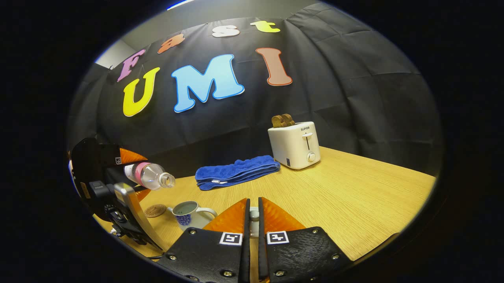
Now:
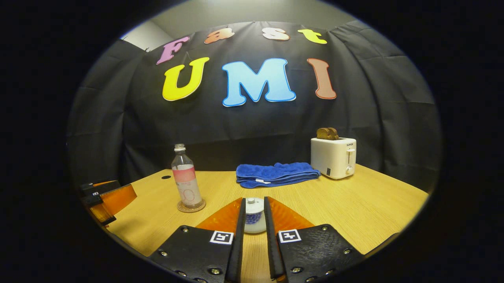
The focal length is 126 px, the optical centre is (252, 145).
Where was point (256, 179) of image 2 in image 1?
[212, 180]
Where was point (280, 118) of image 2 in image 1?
[232, 113]
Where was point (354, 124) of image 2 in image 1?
[317, 106]
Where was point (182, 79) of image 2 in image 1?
[137, 93]
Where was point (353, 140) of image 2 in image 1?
[310, 123]
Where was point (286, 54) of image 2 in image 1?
[234, 48]
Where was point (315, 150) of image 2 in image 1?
[273, 141]
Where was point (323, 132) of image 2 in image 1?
[276, 120]
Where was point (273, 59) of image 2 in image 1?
[220, 56]
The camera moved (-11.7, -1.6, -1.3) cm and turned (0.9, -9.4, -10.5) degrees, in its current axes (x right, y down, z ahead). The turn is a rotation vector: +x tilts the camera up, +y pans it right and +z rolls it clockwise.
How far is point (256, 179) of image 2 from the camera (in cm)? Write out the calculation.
Match in image 1: (212, 180)
Lens distortion: too large to triangulate
Depth by eye ≈ 47.3 cm
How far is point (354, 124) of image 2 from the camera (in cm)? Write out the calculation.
Match in image 1: (317, 106)
Lens distortion: too large to triangulate
Depth by eye ≈ 59.5 cm
